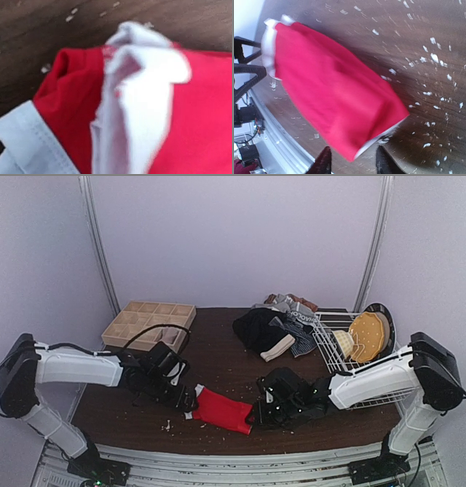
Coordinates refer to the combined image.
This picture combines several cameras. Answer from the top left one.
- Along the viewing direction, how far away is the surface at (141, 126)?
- Roughly 3.5 inches.
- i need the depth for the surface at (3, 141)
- I'd say 4.1 inches.
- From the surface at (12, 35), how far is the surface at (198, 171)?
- I'd say 4.2 inches.
